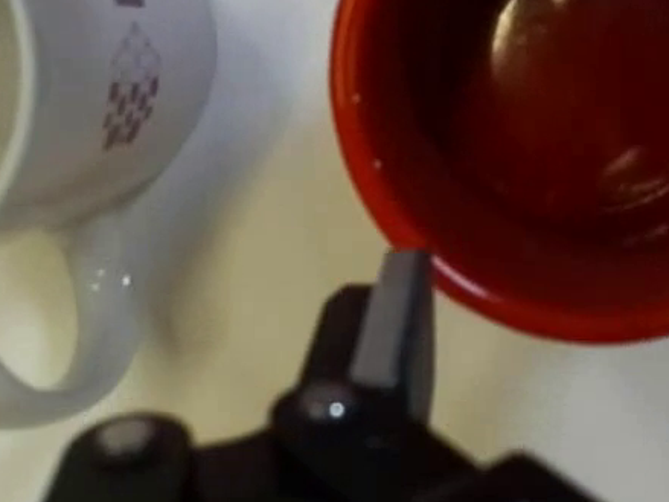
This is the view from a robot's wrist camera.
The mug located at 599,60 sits 10 in from the camera.
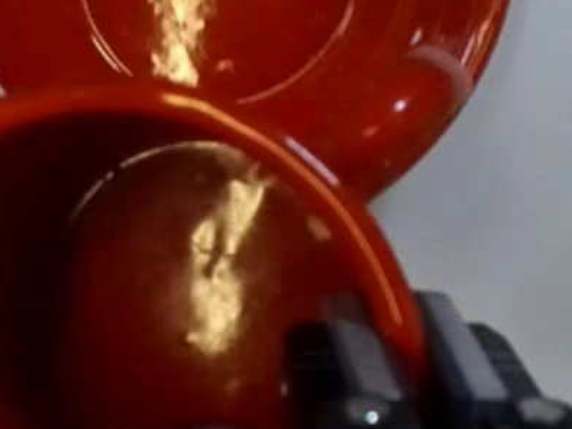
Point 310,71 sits 13 in from the camera.
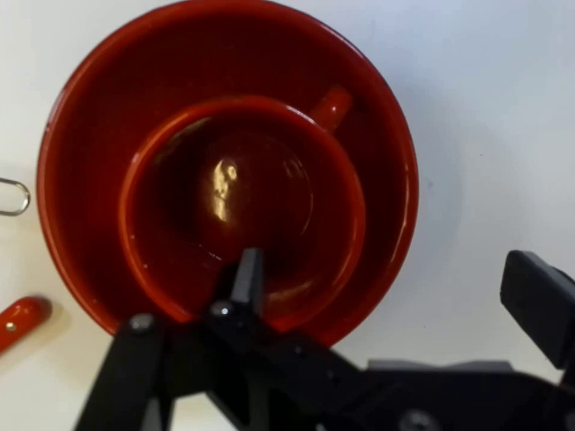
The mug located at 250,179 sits 9 in from the camera.
